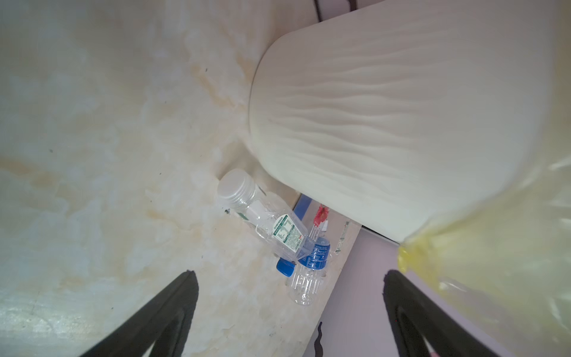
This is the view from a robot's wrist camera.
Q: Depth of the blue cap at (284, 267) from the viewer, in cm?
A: 34.2 cm, roughly.
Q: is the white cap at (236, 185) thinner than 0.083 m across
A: yes
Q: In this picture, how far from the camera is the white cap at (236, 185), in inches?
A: The white cap at (236, 185) sits about 8.6 in away.
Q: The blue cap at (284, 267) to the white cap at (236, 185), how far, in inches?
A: They're about 7.6 in apart.
